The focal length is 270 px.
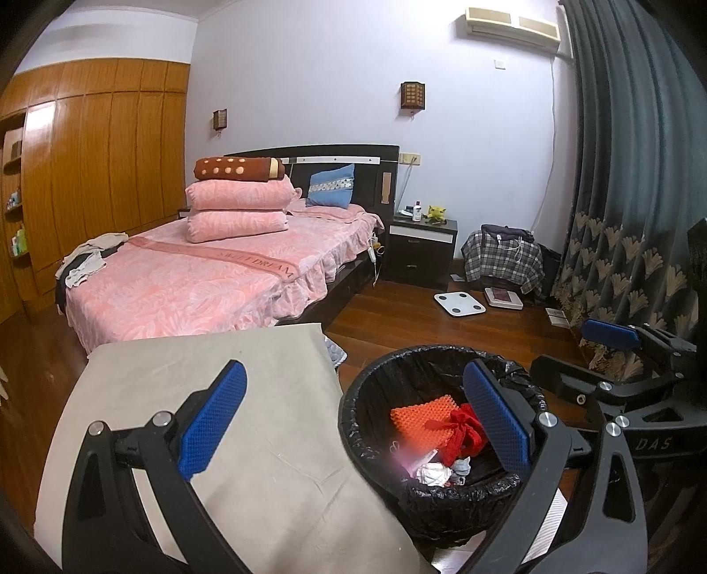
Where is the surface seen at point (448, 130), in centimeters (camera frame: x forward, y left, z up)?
(180.5, -73.6, 127.5)

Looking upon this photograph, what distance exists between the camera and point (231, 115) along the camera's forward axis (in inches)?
93.23

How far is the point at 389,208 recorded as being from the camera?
7.045ft

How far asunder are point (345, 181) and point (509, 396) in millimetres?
2124

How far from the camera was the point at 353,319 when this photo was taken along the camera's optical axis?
1574 mm

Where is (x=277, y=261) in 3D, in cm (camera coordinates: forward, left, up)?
(112.8, 33.4, 12.3)

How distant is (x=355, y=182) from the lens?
215.8 cm

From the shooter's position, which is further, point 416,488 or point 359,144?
point 359,144

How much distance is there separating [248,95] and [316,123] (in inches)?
39.36

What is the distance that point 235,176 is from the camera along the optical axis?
1300mm

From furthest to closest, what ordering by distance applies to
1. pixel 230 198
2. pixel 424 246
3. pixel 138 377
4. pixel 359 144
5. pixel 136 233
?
pixel 136 233, pixel 359 144, pixel 424 246, pixel 230 198, pixel 138 377

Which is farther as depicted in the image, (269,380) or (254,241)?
(254,241)

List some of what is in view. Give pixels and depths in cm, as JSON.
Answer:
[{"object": "cloth-covered counter", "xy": [212, 367], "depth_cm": 45.6}, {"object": "trash bin", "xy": [442, 499], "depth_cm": 22.4}]

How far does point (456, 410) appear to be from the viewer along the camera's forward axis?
1.413ft

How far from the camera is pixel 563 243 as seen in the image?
175.1cm

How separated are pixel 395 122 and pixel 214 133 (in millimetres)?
2175

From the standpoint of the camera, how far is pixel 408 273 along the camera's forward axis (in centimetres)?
199.0

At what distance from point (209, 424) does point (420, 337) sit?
1.439 m
